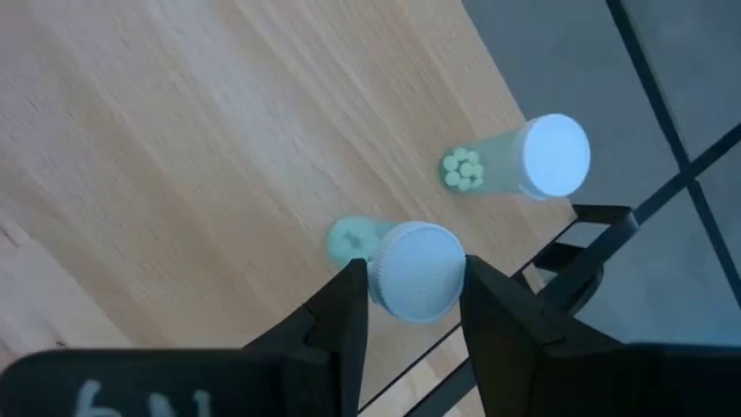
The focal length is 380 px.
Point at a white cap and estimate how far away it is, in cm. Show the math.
Pixel: (418, 264)
Edges: (397, 315), (441, 227)
Size in pixels = sqrt((441 - 397)**2 + (315 - 227)**2) = 98 px
Real size ~ 2.6 cm
Distance from the camera = focal length * real size / size in pixels = 380 * 2.6 / 98 = 10.1 cm
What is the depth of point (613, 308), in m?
1.377
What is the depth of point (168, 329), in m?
0.141
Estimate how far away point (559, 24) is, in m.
1.191
